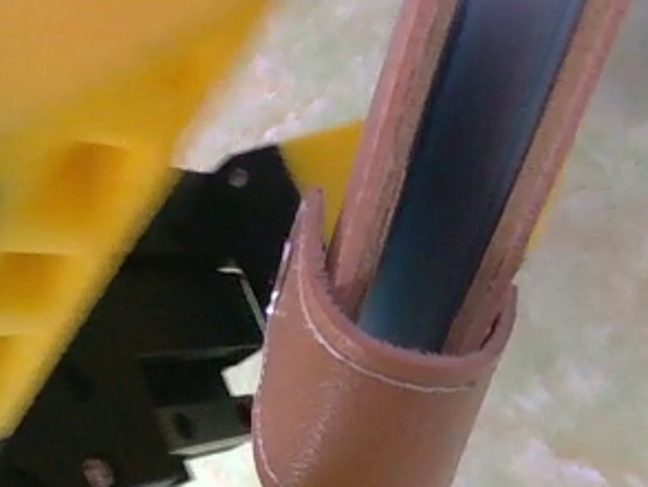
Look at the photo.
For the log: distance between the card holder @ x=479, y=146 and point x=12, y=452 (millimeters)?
About 88 mm
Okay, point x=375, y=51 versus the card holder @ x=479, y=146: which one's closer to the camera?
The card holder @ x=479, y=146
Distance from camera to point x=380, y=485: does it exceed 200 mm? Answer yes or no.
No
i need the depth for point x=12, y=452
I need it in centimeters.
About 12.9 cm
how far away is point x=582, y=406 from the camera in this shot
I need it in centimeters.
About 31.0 cm
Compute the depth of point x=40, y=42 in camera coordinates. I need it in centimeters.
About 7.2 cm
